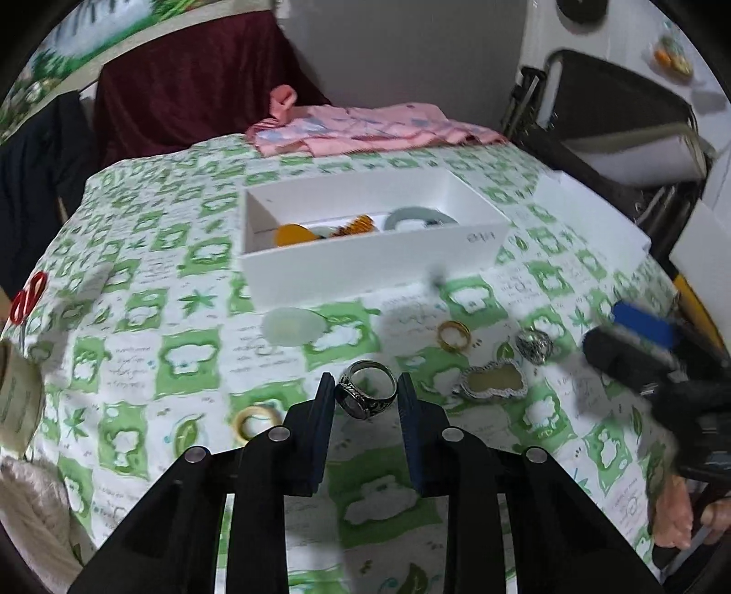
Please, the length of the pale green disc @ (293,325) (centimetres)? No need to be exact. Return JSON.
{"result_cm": 4}

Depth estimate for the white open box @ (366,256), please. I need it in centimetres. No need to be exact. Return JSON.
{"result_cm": 16}

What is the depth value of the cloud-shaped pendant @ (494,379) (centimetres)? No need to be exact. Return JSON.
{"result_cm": 14}

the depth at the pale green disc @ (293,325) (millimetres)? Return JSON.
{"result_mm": 164}

